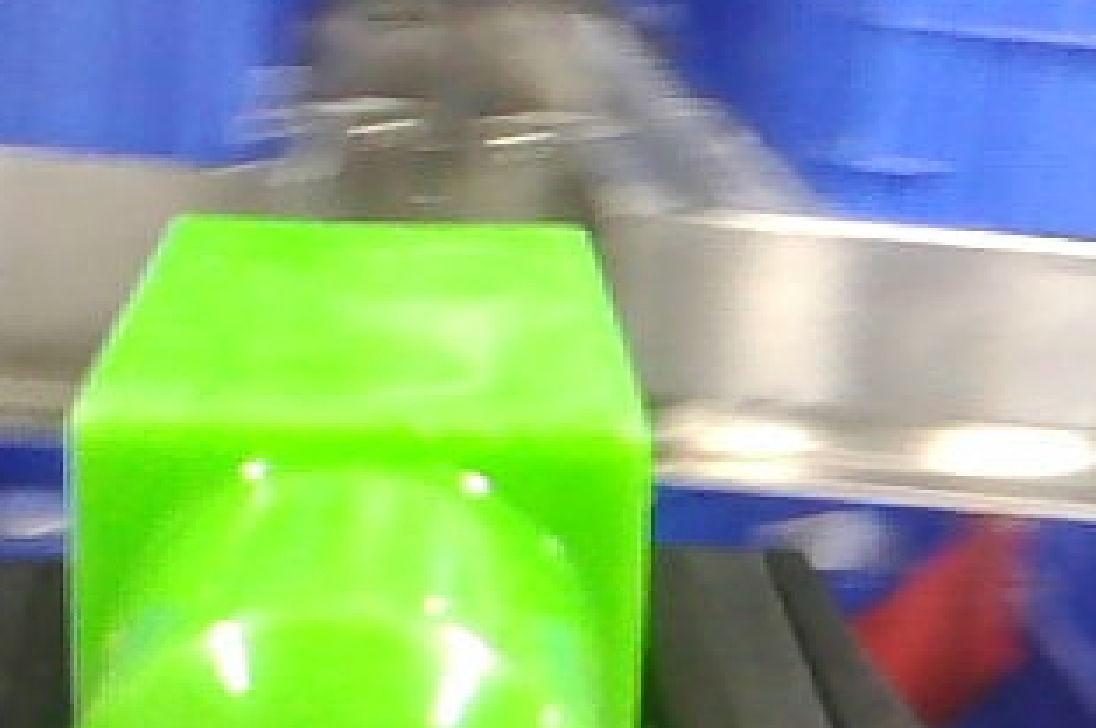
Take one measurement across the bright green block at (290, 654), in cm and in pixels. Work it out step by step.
Physical span: about 3.1 cm
Opposite edges: (71, 642), (637, 673)
Apparent span = sqrt((637 - 71)^2 + (673 - 642)^2) = 567 px
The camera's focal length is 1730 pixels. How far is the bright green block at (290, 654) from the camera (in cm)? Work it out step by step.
Distance from the camera = focal length * physical span / apparent span = 1730 * 3.1 / 567 = 9.5 cm
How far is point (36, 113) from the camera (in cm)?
62.6
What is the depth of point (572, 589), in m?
0.092
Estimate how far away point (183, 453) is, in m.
0.094
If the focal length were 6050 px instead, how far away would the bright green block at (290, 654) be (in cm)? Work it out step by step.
Distance from the camera = focal length * physical span / apparent span = 6050 * 3.1 / 567 = 33.1 cm
